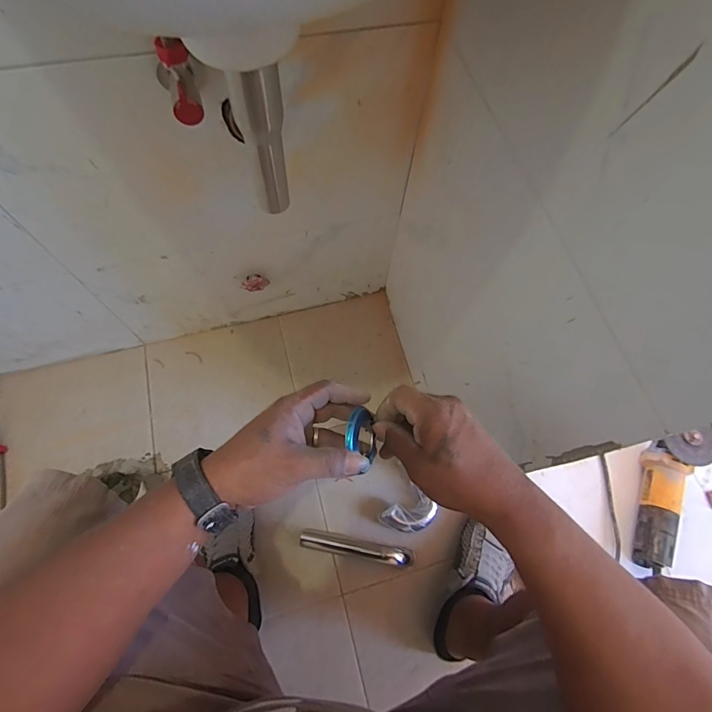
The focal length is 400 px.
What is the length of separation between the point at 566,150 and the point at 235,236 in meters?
0.510

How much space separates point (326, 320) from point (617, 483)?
69.0 centimetres

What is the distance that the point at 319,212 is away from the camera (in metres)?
0.652

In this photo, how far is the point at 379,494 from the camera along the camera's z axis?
2.570ft

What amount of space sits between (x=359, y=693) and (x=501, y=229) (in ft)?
2.446

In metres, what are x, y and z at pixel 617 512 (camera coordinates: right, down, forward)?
(0.504, 0.301, 0.760)

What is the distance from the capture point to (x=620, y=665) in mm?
241

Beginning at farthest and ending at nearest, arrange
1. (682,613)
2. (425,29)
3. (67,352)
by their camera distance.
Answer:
1. (67,352)
2. (425,29)
3. (682,613)

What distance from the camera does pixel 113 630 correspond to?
270 mm

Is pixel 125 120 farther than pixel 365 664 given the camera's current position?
No

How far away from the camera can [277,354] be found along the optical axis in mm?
894

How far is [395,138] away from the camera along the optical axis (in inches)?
22.51

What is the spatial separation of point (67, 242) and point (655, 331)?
70.6 centimetres

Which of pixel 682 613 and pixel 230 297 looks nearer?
pixel 682 613

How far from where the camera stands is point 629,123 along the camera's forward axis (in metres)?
0.249

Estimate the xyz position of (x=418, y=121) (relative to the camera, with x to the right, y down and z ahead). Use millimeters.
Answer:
(87, -329, 553)

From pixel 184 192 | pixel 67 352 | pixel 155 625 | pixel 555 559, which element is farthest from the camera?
pixel 67 352

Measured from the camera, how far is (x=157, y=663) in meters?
0.334

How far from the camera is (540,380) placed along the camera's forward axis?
0.405 metres

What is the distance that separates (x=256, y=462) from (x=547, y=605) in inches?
8.98

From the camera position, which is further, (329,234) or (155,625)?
(329,234)

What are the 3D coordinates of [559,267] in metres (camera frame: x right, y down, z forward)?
(0.175, -0.076, 0.339)

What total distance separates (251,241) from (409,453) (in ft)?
1.628
